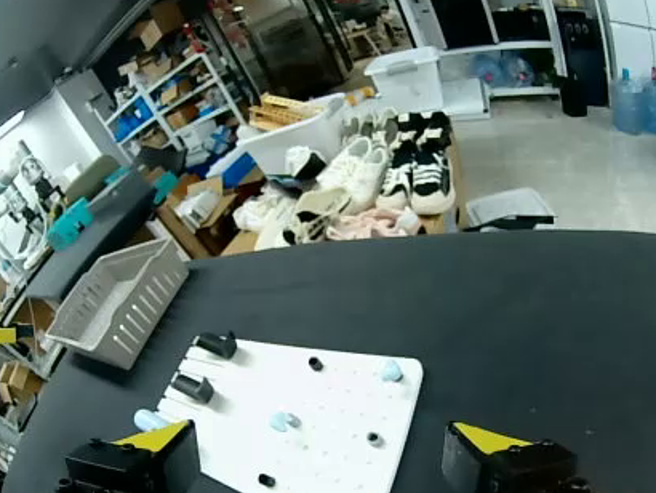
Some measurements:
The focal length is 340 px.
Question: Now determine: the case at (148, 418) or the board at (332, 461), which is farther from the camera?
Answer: The more distant is the case.

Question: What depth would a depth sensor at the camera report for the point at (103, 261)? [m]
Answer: That's 0.69 meters.

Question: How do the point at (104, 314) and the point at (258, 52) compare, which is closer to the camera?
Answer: The point at (104, 314) is closer to the camera.

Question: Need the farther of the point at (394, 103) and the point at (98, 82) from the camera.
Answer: The point at (98, 82) is further away.

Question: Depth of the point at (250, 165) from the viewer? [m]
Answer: It's roughly 2.32 meters from the lens.

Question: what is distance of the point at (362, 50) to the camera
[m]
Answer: That's 4.95 meters.

